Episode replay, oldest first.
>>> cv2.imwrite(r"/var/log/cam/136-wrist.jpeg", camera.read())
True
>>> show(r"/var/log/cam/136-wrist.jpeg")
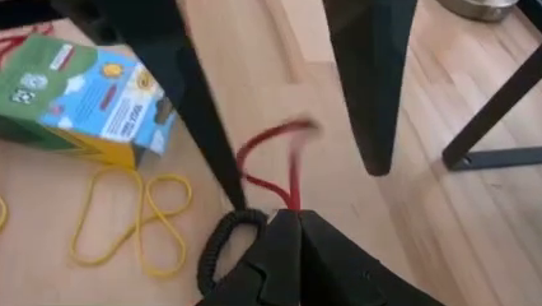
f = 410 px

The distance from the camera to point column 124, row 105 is 25.9cm.
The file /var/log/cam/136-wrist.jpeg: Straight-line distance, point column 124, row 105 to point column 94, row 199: 6.1cm.
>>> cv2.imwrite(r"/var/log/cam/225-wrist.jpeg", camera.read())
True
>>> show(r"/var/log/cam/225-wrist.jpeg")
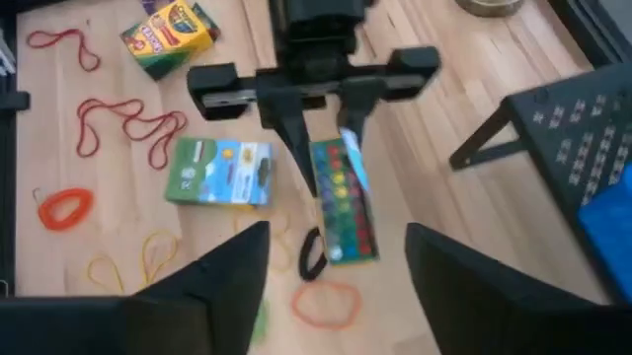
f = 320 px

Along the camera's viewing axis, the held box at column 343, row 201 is 21.3cm out.
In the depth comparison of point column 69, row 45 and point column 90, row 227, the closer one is point column 90, row 227.
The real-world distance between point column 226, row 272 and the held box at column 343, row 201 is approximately 15.0cm.
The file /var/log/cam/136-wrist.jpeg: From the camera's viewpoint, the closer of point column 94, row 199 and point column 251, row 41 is point column 94, row 199.
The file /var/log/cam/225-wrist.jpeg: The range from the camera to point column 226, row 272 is 6.8cm.
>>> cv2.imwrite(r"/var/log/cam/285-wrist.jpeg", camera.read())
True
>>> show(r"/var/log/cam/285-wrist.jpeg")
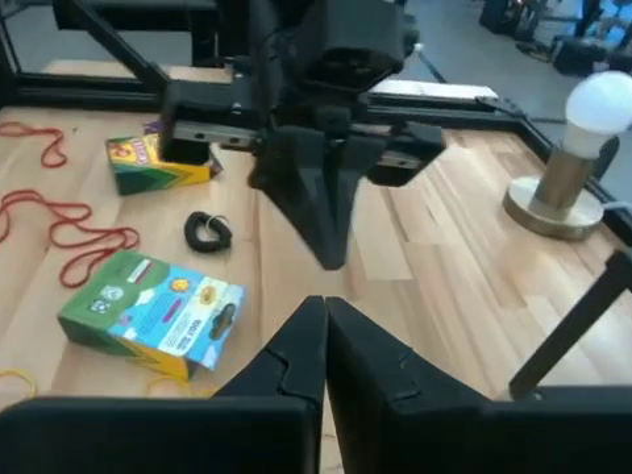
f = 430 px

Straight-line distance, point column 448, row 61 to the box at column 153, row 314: 369.0cm.
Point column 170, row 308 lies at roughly 29.3cm from the camera.
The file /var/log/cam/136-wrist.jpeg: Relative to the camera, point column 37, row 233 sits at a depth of 22.7cm.
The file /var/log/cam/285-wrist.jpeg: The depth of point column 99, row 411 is 3.3cm.
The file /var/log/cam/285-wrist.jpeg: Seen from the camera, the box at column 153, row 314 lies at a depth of 28.7cm.
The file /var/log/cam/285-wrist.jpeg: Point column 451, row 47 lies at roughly 378.1cm from the camera.
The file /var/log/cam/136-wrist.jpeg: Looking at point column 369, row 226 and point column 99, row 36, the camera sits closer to point column 99, row 36.
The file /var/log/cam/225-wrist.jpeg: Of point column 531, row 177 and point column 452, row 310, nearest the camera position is point column 452, row 310.
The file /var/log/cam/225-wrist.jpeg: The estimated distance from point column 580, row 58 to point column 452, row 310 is 46.7cm.
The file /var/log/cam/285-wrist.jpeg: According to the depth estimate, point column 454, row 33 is 420.6cm from the camera.
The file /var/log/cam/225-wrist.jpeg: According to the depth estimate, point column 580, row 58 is 39.0cm from the camera.
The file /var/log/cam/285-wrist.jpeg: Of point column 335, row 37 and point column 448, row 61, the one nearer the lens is point column 335, row 37.
